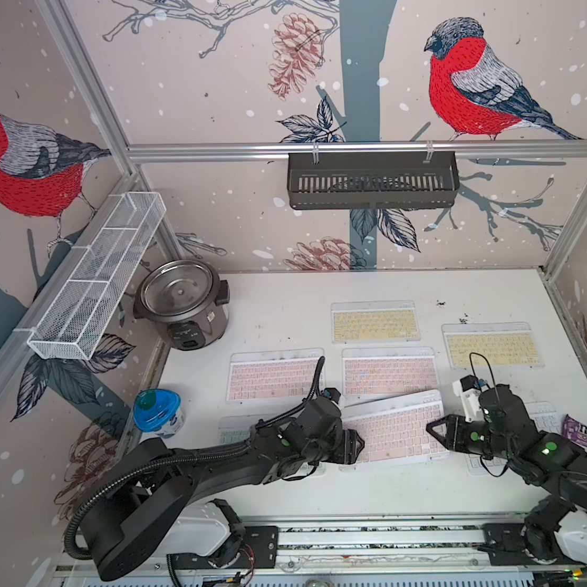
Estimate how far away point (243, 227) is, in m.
1.161
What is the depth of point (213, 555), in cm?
62.9
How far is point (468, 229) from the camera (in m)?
1.172
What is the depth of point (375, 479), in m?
0.830
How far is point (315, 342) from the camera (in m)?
1.069
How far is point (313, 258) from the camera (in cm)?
124.3
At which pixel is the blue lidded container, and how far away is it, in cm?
(155, 410), 83.9 cm
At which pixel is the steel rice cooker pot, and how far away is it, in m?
(191, 309), 0.918 m
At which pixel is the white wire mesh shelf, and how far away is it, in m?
(130, 220), 0.926 m
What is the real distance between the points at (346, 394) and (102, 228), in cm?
66.7
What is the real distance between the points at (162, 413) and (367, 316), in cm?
57.7
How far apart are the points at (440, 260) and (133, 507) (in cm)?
105.0
